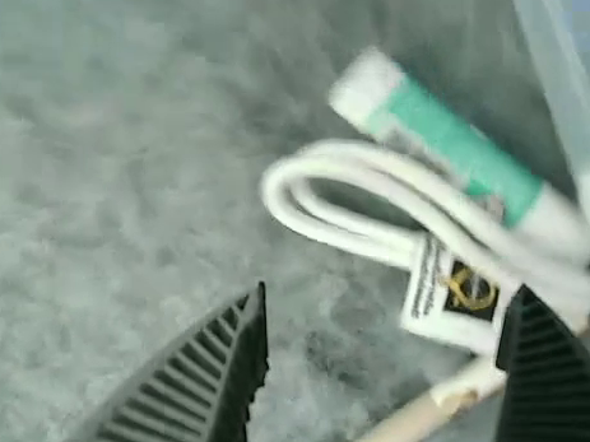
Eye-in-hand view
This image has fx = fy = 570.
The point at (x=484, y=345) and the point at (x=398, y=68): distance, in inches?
3.4 inches.
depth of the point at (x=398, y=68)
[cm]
16.8 centimeters.
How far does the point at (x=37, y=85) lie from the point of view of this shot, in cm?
19.3 centimeters.
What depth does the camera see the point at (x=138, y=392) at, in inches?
3.7 inches.
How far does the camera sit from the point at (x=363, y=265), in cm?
17.8 centimeters.
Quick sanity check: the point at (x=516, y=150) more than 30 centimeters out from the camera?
No.
